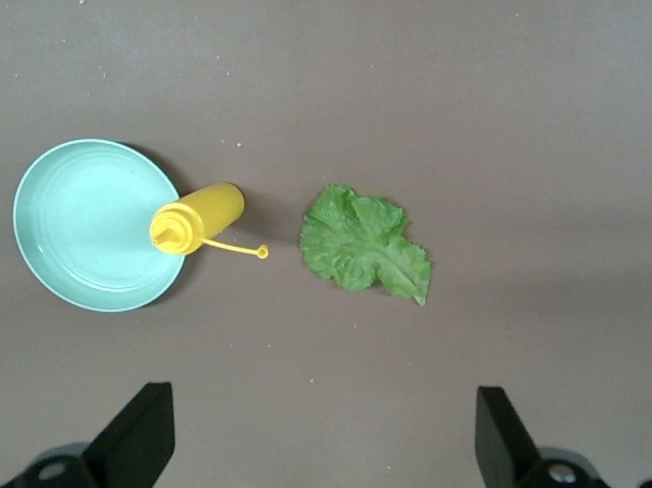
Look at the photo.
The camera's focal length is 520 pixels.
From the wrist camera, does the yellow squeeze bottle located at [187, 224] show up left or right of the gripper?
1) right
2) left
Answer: 2) left
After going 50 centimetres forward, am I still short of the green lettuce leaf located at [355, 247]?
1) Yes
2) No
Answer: 2) No
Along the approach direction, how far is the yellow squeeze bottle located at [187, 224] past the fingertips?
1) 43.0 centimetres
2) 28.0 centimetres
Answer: 2) 28.0 centimetres
